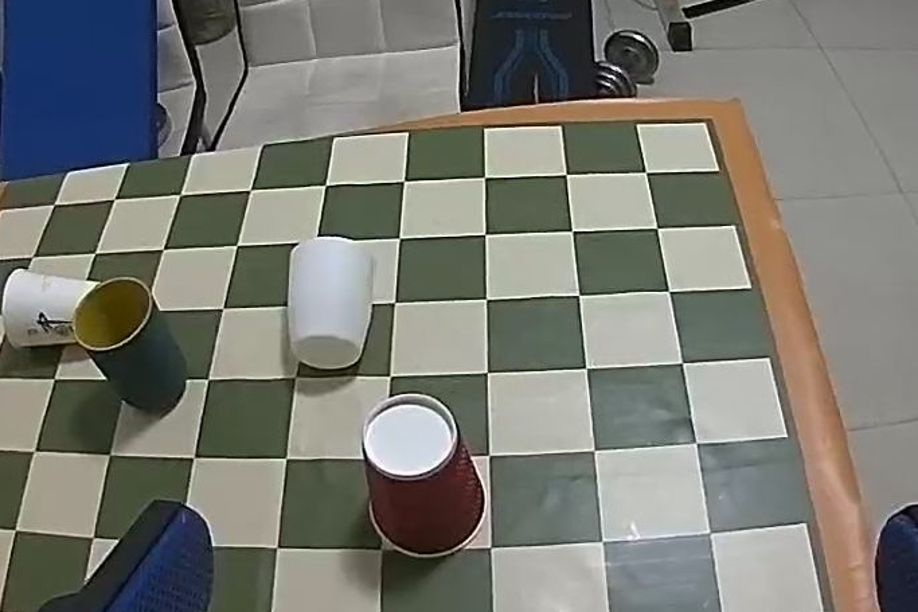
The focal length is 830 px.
**Coming at the dark green cup seen at (117, 323) from the same side as the white cup seen at (334, 275): is that the right or left in the camera image?**
right

**Imagine showing someone this image flipped left-to-right; which object would they see farther left, the dark green cup seen at (117, 323) or the white cup seen at (334, 275)?**
the white cup

